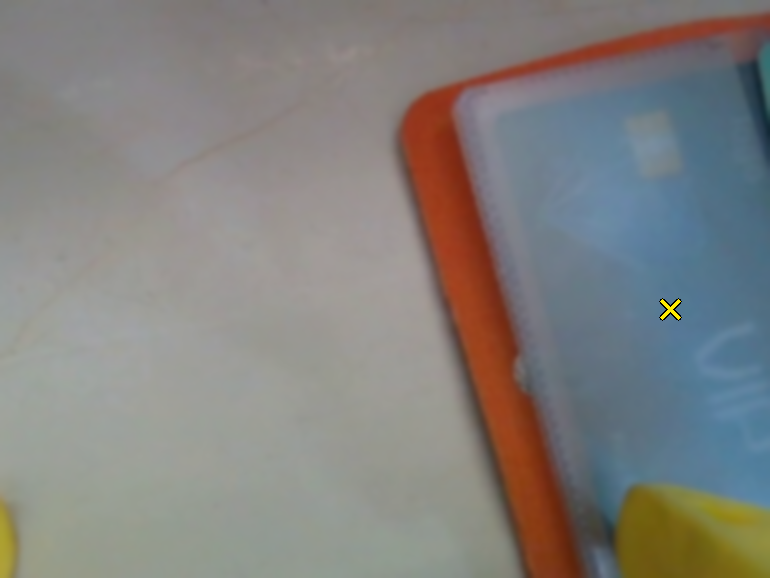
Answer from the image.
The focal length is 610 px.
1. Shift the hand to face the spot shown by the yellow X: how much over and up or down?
right: 6.0 cm, then up: 2.6 cm
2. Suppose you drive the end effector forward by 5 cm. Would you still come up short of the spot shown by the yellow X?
no
